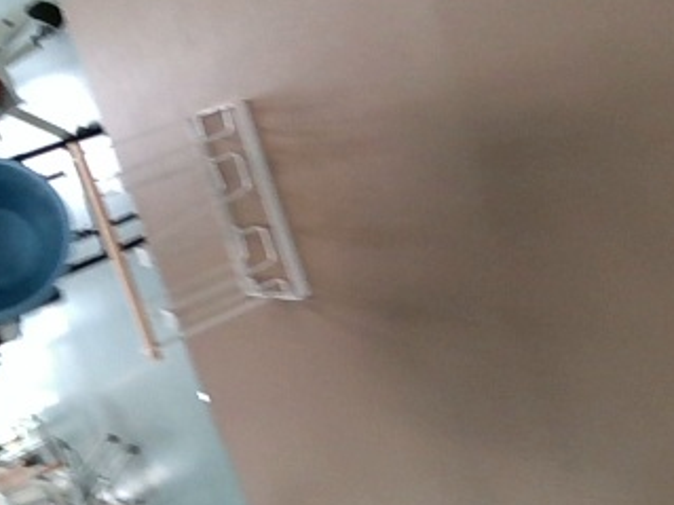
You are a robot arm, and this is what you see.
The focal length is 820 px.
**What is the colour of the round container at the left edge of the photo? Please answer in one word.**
Blue

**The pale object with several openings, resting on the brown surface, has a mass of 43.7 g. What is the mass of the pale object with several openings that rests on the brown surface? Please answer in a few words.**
43.7 g

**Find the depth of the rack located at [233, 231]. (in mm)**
~996 mm

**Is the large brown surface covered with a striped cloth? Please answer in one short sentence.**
No, the brown surface is plain.

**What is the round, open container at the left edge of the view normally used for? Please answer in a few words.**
Holding or carrying things

